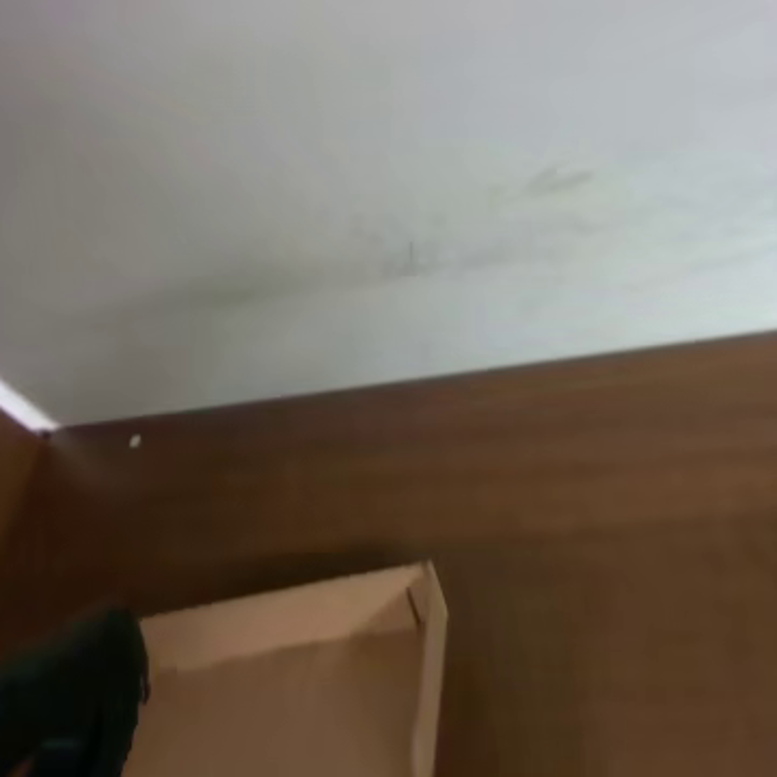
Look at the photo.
<question>How far are the pincers' tips from the plain tan cardboard container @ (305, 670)? Use a full sentence.</question>
<answer>Measured at the fingertips, my distance to the plain tan cardboard container is 0.412 meters.</answer>
